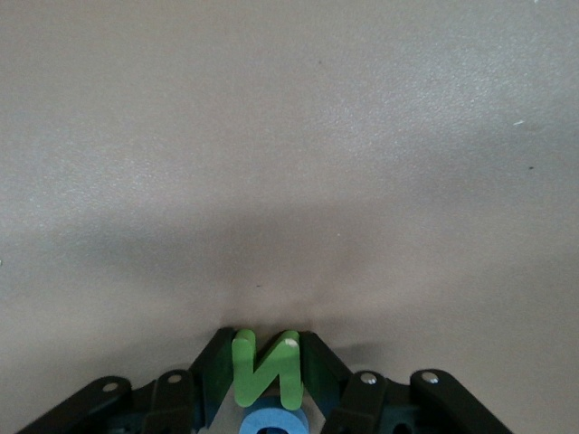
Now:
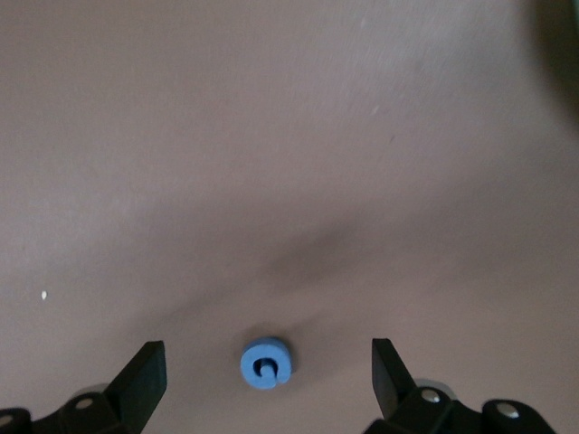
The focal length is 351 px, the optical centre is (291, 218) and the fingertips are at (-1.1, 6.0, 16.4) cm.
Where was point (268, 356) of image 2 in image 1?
[275, 425]
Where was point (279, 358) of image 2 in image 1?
[290, 426]
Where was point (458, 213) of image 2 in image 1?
out of view
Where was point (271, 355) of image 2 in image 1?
[280, 424]
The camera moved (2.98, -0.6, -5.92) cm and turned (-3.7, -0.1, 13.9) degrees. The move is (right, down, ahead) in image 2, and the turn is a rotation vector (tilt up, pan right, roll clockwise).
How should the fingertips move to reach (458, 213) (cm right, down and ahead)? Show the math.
In image 1: out of view, so can't triangulate
Depth by eye ~ 20.3 cm
Right of the camera = (x - centre x) * depth / focal length = (458 - 291) * 20.3 / 351 = 9.7 cm
Down from the camera = (y - centre y) * depth / focal length = (213 - 218) * 20.3 / 351 = -0.3 cm
Offset = (right, down, depth) - fingertips = (9.7, -0.3, 20.3) - (-1.1, 6.0, 16.4) = (10.8, -6.3, 3.9) cm
Is that point where the fingertips would close? no
